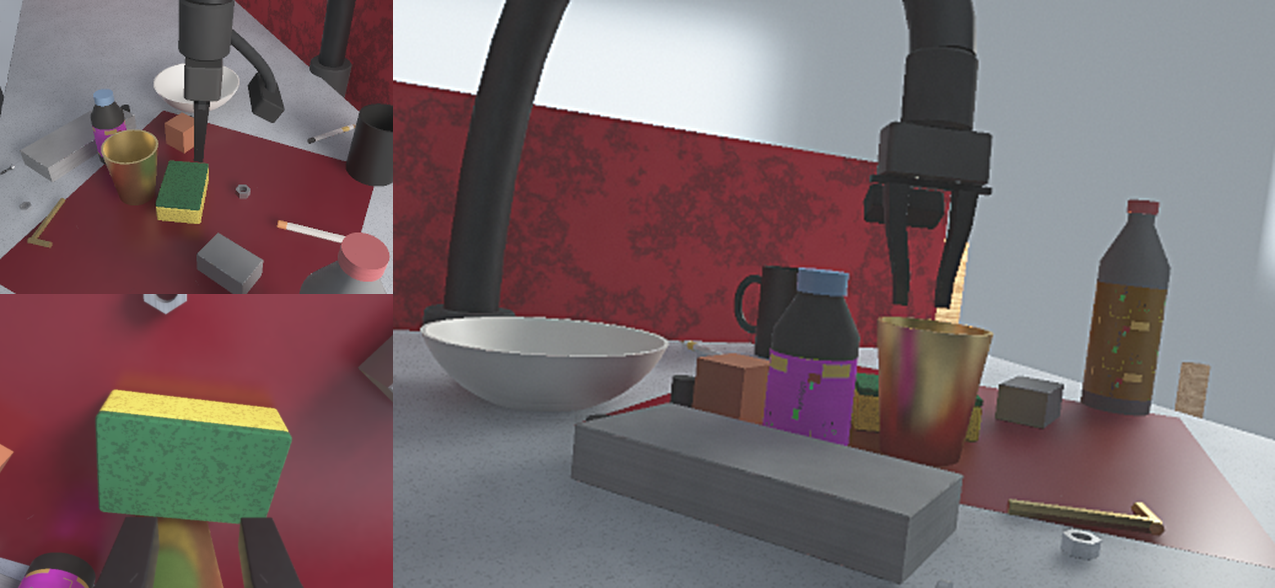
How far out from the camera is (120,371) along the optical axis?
16.8 centimetres

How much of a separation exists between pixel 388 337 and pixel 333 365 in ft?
0.095

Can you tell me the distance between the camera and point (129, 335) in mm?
159

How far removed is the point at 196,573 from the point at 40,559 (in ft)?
0.469

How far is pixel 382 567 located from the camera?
0.253 meters

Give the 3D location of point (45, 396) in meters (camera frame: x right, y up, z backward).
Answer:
(-0.085, 0.025, -0.175)

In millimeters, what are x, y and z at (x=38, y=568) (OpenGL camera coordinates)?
(-117, -95, -230)

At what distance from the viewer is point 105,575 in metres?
0.077

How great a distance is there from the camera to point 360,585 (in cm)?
26.5

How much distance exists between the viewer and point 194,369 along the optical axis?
0.168m

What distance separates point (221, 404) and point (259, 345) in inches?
1.44

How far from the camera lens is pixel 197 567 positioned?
167 mm

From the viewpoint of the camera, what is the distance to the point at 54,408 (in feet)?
0.586

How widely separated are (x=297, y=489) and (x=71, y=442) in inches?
5.91

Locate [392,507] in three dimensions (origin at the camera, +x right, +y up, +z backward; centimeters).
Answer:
(13.8, -4.7, -22.0)

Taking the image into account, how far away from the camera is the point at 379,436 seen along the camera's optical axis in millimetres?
190
